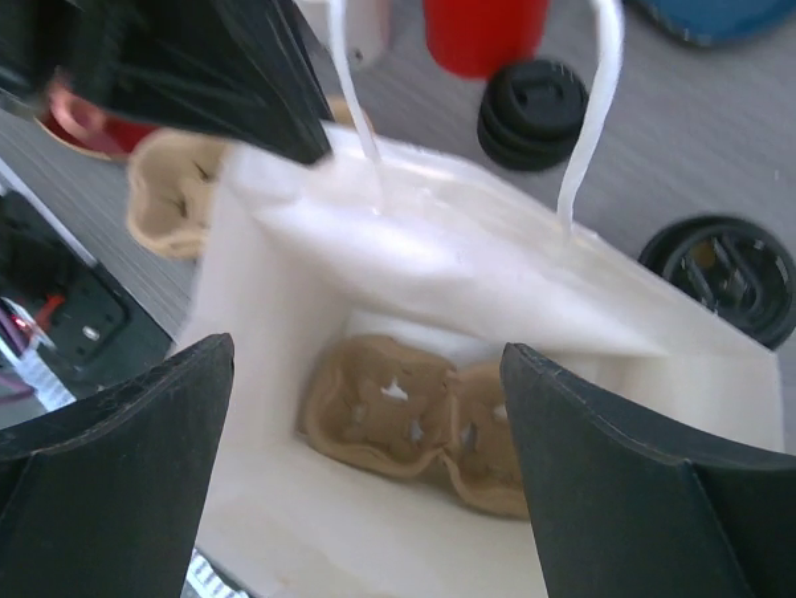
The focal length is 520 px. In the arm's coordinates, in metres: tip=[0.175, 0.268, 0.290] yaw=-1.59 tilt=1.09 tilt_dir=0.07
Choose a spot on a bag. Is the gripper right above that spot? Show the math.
Bag: pixel (394, 239)
Spot straight below the gripper: (428, 384)
Gap right in the image ≈ -0.002 m
Gap up in the image ≈ 0.061 m
Image right, in the arm's axes = (cos(yaw), sin(yaw)) = (cos(-1.59), sin(-1.59)) = (-0.019, -1.000)
Image up, in the arm's axes = (-sin(yaw), cos(yaw)) = (1.000, -0.019)
Move = gap right × image right + gap up × image up = -0.002 × (-0.019, -1.000) + 0.061 × (1.000, -0.019) = (0.061, 0.001) m
New position = tip + move = (0.175, 0.268) + (0.061, 0.001) = (0.236, 0.269) m
Length of the move = √(0.061² + 0.001²) = 0.061 m
Lined up (within 0.02 m)? 0.061 ≥ 0.02, so no
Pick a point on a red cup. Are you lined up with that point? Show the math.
Red cup: pixel (485, 20)
Spot straight below the gripper: (428, 384)
Gap right in the image ≈ 0.052 m
Gap up in the image ≈ 0.270 m
Image right, in the arm's axes = (cos(yaw), sin(yaw)) = (cos(-1.59), sin(-1.59)) = (-0.019, -1.000)
Image up, in the arm's axes = (-sin(yaw), cos(yaw)) = (1.000, -0.019)
Move = gap right × image right + gap up × image up = 0.052 × (-0.019, -1.000) + 0.270 × (1.000, -0.019) = (0.269, -0.057) m
New position = tip + move = (0.175, 0.268) + (0.269, -0.057) = (0.444, 0.211) m
Length of the move = √(0.269² + (-0.057)²) = 0.275 m
Lined up (within 0.02 m)? 0.275 ≥ 0.02, so no
